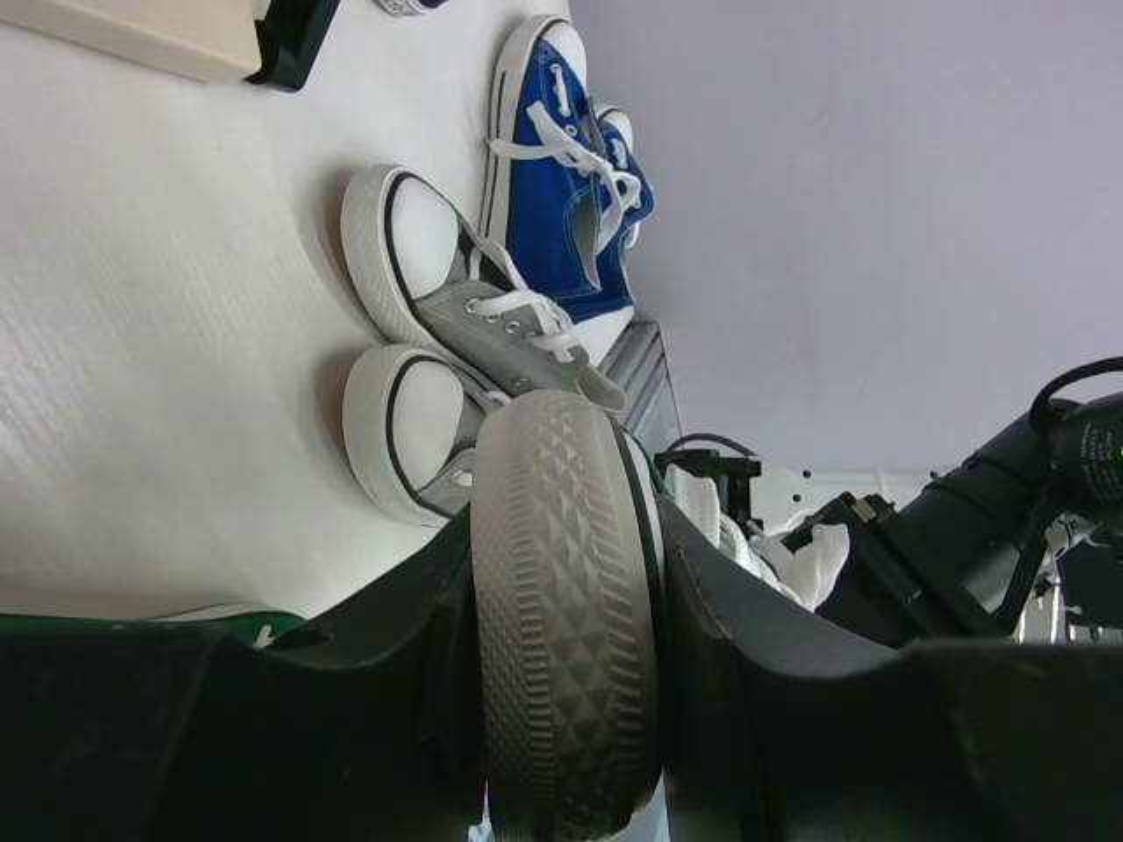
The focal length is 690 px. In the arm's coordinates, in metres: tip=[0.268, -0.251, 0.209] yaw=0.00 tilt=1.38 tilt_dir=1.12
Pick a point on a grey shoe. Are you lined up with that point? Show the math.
Grey shoe: at (443, 290)
Spot straight below the gripper: (63, 531)
Error right in the picture ≈ 0.142 m
Error up in the picture ≈ 0.133 m
Picture right, in the arm's axes = (cos(yaw), sin(yaw)) = (cos(0.00), sin(0.00)) = (1.000, 0.000)
Picture up, in the arm's axes = (-sin(yaw), cos(yaw)) = (0.000, 1.000)
Move = error right × picture right + error up × picture up = 0.142 × (1.000, 0.000) + 0.133 × (0.000, 1.000) = (0.142, 0.133) m
Goal = tip + move = (0.268, -0.251) + (0.142, 0.133) = (0.410, -0.118) m
Length of the move = √(0.142² + 0.133²) = 0.195 m
Lined up (within 0.02 m)? 0.195 ≥ 0.02, so no
